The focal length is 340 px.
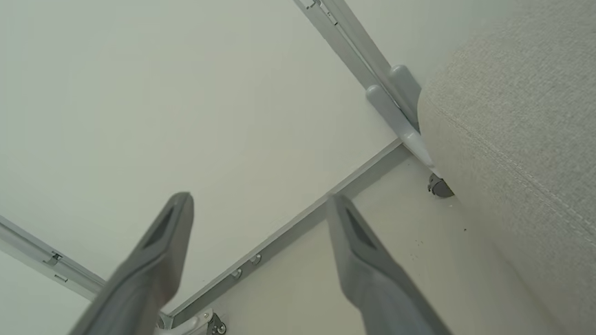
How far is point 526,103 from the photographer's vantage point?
0.334m

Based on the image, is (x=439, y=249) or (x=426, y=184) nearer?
(x=439, y=249)

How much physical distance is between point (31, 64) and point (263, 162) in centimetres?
60.2

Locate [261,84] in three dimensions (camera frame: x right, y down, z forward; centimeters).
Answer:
(-8.7, -19.6, 80.4)

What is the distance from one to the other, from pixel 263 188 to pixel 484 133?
0.639 metres

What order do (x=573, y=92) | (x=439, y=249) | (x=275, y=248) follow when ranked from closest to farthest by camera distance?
(x=573, y=92) < (x=439, y=249) < (x=275, y=248)

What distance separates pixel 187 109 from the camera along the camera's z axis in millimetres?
803

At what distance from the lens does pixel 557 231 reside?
10.81 inches

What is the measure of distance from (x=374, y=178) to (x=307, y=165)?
0.203 metres

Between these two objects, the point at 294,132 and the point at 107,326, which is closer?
the point at 107,326

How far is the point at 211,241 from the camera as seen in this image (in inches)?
38.98

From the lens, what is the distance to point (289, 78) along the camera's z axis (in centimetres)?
80.8

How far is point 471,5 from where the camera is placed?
0.786 m

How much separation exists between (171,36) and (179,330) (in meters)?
0.827

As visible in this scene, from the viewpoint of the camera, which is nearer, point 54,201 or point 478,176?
point 478,176

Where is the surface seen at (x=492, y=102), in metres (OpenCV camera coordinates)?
(0.193, -0.065, 0.369)

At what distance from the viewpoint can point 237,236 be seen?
99.5cm

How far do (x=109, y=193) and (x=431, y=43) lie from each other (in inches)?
35.12

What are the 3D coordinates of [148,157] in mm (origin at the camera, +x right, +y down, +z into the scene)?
(-391, -27, 841)

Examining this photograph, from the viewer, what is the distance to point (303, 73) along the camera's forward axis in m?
0.807

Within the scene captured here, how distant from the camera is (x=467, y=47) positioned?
0.454 m

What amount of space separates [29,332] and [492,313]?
0.957m

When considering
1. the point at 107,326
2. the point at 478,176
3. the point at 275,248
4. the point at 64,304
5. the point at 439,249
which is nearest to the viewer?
the point at 107,326
